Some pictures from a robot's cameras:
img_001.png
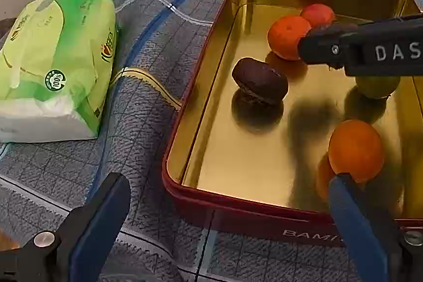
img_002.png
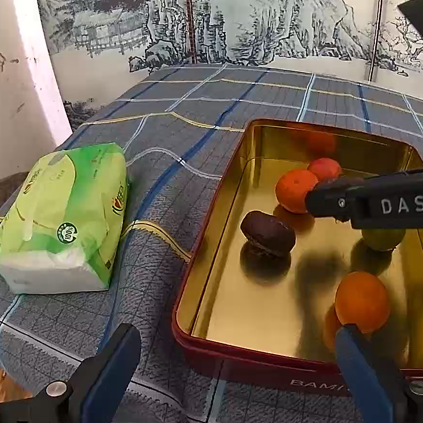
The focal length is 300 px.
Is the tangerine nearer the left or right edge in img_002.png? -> right
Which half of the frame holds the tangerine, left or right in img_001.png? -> right
